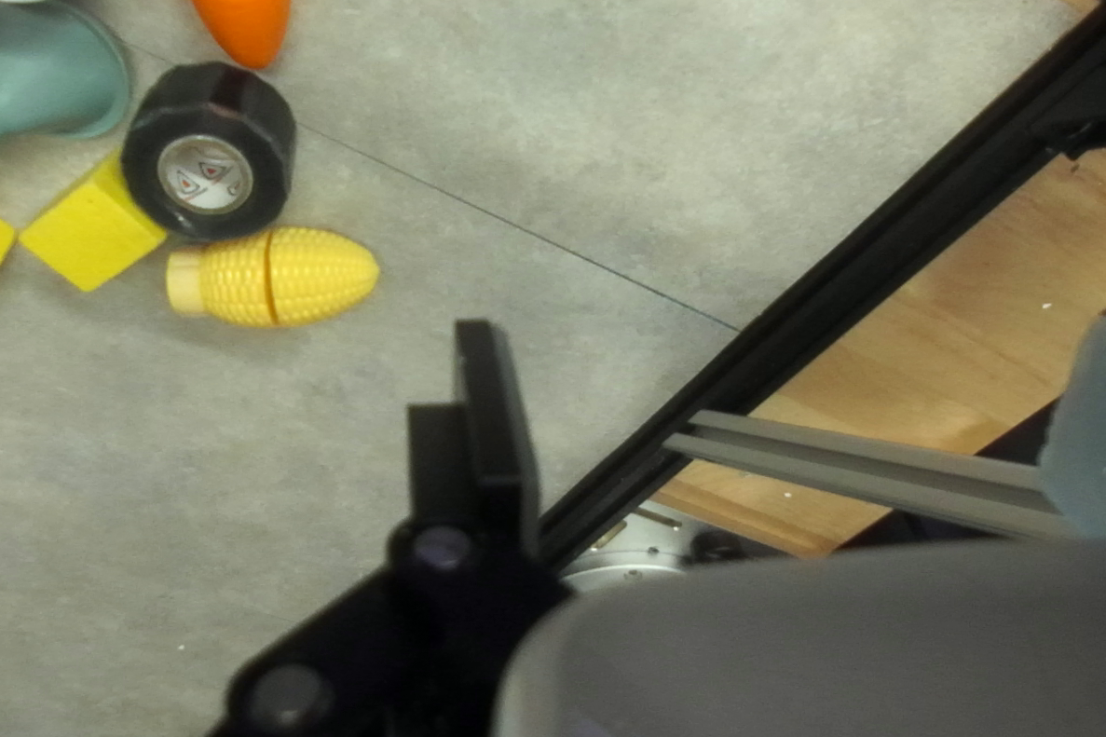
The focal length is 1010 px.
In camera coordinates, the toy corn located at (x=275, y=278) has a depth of 362 millimetres.
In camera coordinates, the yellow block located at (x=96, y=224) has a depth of 349 millimetres.
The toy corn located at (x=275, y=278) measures 36 millimetres across.
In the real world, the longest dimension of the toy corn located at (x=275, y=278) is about 79 millimetres.
